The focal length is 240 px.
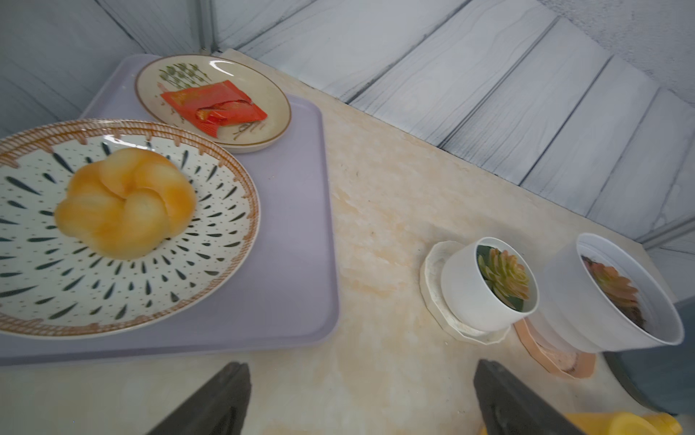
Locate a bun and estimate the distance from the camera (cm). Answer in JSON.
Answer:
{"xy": [124, 204], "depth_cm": 20.5}

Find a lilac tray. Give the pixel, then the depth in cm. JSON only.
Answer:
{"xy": [293, 262], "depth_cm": 26.4}

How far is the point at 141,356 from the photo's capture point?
173 millimetres

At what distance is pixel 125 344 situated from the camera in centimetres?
18.1

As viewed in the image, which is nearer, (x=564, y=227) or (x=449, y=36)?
(x=449, y=36)

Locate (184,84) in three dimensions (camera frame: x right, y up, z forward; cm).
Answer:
(-23.4, 18.8, 33.2)

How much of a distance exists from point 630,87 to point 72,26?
83.5cm

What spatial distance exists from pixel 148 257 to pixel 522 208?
63.7 cm

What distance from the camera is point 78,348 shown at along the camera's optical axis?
0.170 m

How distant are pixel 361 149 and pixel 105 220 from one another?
0.341m

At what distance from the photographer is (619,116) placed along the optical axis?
0.488 metres

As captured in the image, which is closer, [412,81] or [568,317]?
[568,317]

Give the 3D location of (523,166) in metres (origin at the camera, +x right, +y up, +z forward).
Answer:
(0.392, 0.141, 0.567)

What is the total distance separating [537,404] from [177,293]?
0.234m

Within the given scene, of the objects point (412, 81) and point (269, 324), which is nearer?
point (269, 324)

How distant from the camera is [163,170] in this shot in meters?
0.224

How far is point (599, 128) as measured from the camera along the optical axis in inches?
19.84

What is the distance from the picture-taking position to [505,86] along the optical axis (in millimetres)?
462

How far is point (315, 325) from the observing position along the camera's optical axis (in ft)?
0.782

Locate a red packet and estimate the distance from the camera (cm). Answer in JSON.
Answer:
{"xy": [213, 105], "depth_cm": 32.2}
